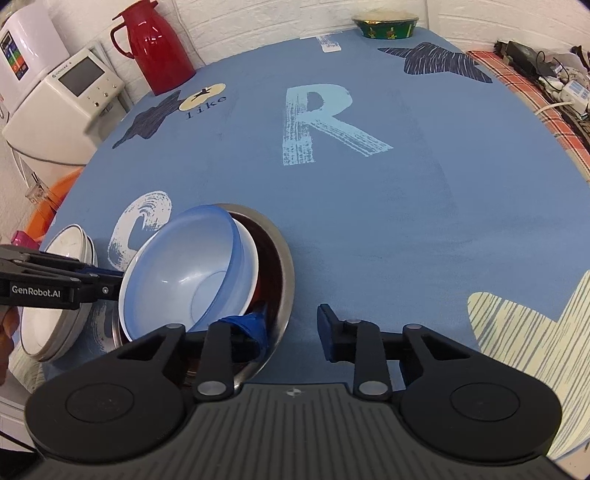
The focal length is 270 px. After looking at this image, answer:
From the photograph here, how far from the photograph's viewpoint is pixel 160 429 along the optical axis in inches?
1.53

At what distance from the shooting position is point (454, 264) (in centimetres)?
17.9

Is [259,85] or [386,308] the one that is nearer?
[386,308]

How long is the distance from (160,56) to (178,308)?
724 mm

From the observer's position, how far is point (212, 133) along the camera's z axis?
37.3 centimetres

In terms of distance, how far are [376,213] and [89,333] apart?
12.63 inches

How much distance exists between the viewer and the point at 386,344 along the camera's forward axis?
0.285 ft

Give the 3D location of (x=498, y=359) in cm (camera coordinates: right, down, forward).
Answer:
(13.4, 7.8, 13.2)

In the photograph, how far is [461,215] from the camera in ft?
0.65

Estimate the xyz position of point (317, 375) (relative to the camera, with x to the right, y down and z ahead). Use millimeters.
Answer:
(14, 87, 164)

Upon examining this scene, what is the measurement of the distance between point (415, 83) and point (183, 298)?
0.41 metres

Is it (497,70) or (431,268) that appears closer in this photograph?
(431,268)

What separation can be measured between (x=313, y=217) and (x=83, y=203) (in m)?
0.44

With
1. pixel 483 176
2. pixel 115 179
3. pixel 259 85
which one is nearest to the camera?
pixel 483 176

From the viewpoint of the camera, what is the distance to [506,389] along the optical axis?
0.04 meters

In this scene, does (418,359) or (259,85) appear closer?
(418,359)

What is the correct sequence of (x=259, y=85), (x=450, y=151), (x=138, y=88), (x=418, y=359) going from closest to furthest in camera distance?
1. (x=418, y=359)
2. (x=450, y=151)
3. (x=259, y=85)
4. (x=138, y=88)

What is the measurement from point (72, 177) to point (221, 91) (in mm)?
664

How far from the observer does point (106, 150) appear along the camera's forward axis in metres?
0.51

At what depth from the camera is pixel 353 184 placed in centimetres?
24.6

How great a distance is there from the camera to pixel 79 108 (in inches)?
20.34

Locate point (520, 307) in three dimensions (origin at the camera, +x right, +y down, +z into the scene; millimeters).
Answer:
(162, 48, 145)

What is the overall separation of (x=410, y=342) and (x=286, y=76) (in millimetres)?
493
